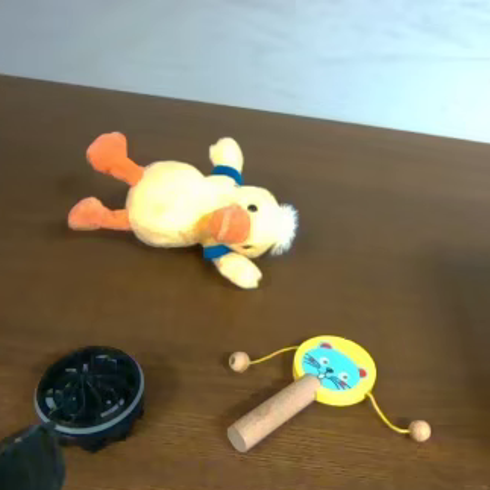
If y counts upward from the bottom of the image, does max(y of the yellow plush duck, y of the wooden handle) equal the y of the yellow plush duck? Yes
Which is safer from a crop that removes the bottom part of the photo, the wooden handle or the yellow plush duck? The yellow plush duck
